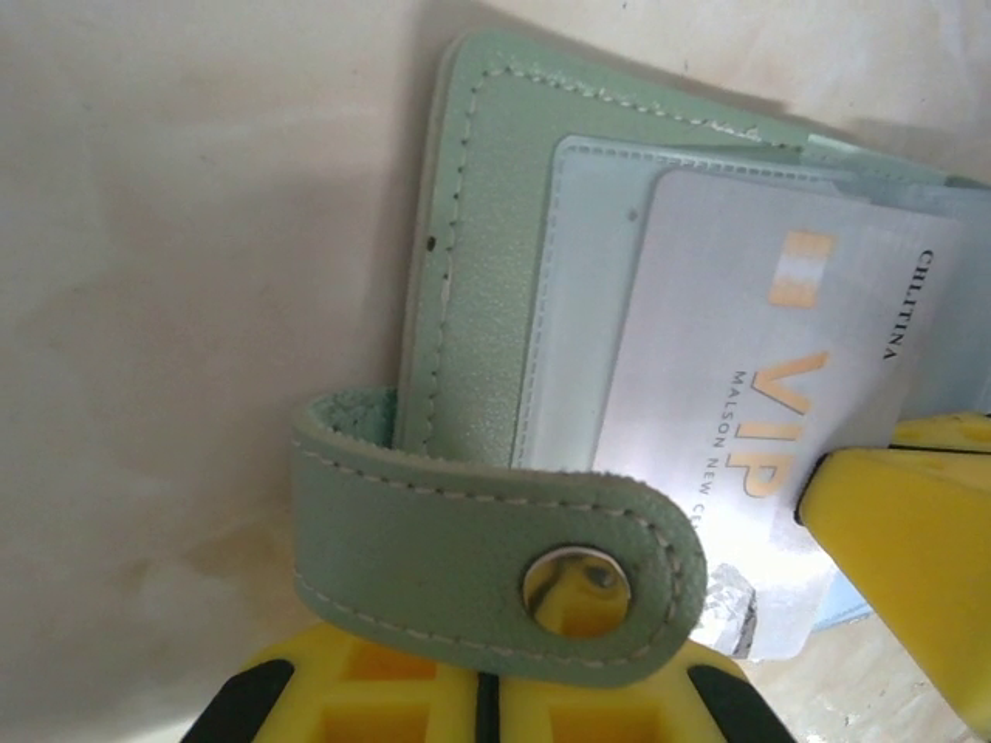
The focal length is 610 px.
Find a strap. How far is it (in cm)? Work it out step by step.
Position in the image: (418, 548)
Edges: (292, 482), (690, 630)
Span in pixels = √((690 - 292)² + (630 - 482)²) = 425 px
Physical span ≈ 4.0 cm
Distance from the camera = focal length · physical span / span in pixels = 610 · 4.0 / 425 = 5.7 cm
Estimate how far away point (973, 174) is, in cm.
11.9
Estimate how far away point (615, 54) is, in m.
0.075
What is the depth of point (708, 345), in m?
0.087
